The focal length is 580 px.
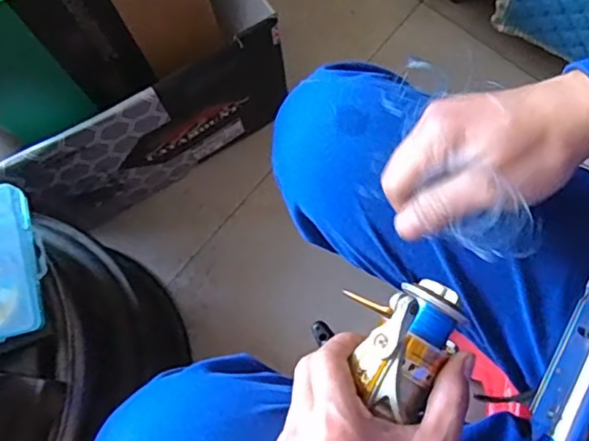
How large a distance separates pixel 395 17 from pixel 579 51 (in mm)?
311

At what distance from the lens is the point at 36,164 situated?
658 mm

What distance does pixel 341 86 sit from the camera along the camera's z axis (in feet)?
1.356

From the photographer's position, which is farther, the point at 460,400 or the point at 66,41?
the point at 66,41

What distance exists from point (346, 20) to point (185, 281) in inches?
19.94

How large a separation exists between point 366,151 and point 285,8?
669 millimetres

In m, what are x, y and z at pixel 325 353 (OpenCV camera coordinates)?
(0.017, 0.071, 0.312)

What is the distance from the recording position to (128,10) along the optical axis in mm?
606

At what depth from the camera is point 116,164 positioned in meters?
0.757

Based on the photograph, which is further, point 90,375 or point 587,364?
point 90,375

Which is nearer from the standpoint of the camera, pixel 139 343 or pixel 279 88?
pixel 139 343

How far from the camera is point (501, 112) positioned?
295mm

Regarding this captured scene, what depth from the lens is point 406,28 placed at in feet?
3.173

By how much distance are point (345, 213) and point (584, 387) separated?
18.2 cm

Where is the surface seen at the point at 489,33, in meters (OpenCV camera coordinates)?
(0.328, -0.315, 0.933)

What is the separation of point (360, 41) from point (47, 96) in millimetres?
524

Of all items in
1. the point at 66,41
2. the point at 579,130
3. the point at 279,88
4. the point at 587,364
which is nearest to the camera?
the point at 579,130

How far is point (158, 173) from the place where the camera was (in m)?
0.842

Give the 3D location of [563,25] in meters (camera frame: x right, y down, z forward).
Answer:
(0.375, -0.272, 0.765)

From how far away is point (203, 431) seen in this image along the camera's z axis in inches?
13.67

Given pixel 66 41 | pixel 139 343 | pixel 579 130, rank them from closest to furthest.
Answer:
1. pixel 579 130
2. pixel 66 41
3. pixel 139 343

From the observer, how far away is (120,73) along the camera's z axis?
0.678 metres

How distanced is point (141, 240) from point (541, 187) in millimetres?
677
